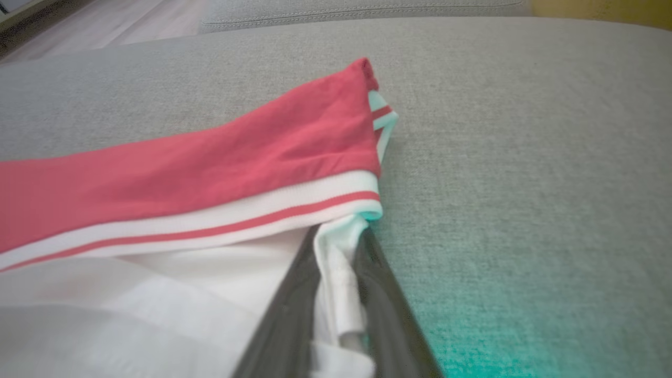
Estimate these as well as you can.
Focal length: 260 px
i need the depth for the spot at pixel <502, 283>
[1] 9 centimetres
[2] 6 centimetres
1
What distance is the white fabric at <338, 283> from the camera at?
[1] 4 centimetres
[2] 8 centimetres
2
Estimate the camera's range to the spot at pixel <462, 243>.
[1] 19 centimetres
[2] 10 centimetres
2
Find the depth of the spot at pixel <471, 246>.
[1] 9 centimetres
[2] 6 centimetres
1
Please tell me the depth of the spot at pixel <497, 306> as seen from the camera.
[1] 8 centimetres
[2] 13 centimetres
[3] 20 centimetres
1
What's the camera's distance to the spot at pixel <377, 43>?
[1] 19 centimetres
[2] 30 centimetres
[3] 8 centimetres
[4] 12 centimetres
1
